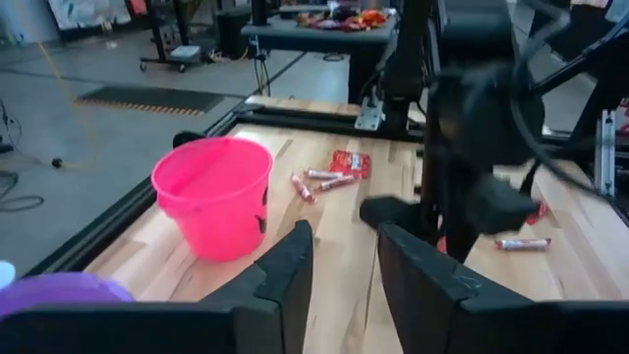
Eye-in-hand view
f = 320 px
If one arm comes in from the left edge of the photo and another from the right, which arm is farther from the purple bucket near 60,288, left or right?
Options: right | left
right

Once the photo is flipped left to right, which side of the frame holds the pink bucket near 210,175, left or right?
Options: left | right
right

